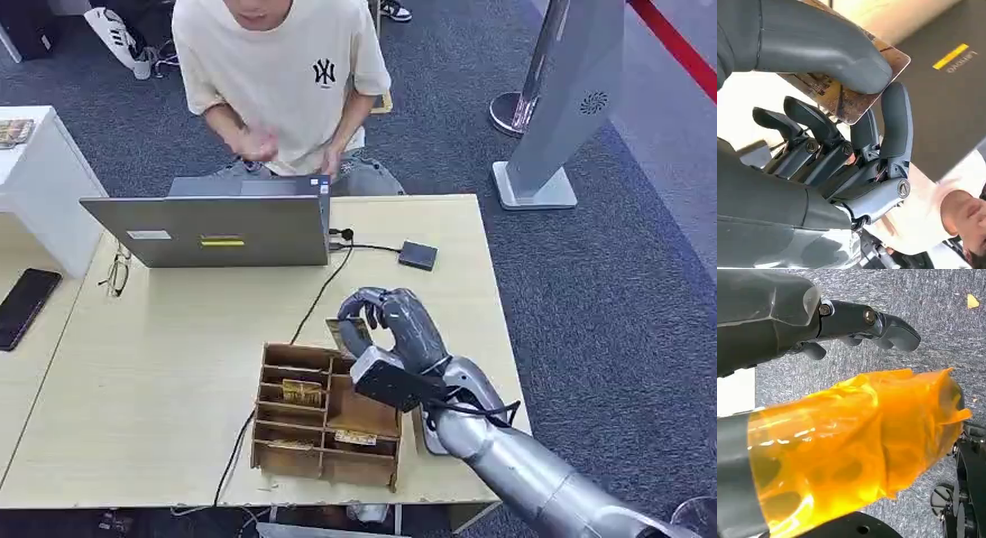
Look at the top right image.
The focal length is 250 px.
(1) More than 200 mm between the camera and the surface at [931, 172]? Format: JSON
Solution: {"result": true}
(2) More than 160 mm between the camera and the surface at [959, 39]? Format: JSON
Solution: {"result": true}
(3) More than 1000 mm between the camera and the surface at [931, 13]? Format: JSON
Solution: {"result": false}
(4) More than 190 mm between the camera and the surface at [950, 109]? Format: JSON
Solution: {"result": true}
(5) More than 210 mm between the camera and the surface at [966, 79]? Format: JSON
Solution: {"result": true}
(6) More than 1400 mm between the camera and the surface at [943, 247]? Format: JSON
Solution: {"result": true}
